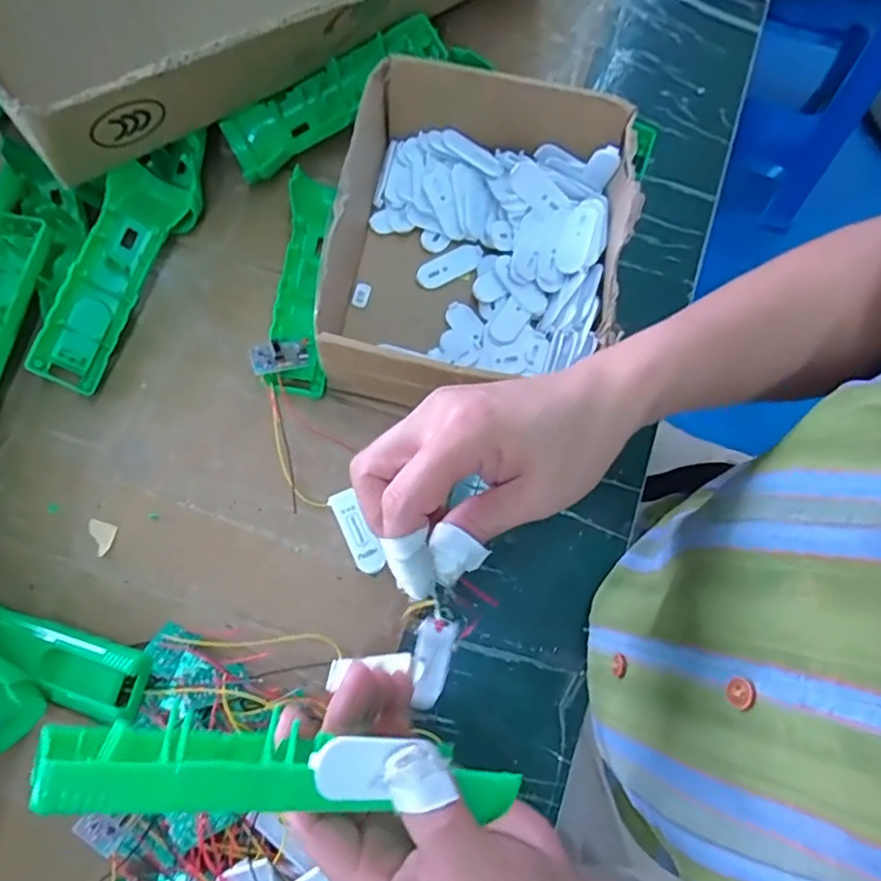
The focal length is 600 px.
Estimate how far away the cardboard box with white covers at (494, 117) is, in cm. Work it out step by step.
Endpoints: (410, 56), (410, 408)
Physical size ≈ 23.3 cm
Apparent size = 408 − 56 = 352 px
Distance from the camera = focal length × physical size / apparent size = 600 × 23.3 / 352 = 39.7 cm
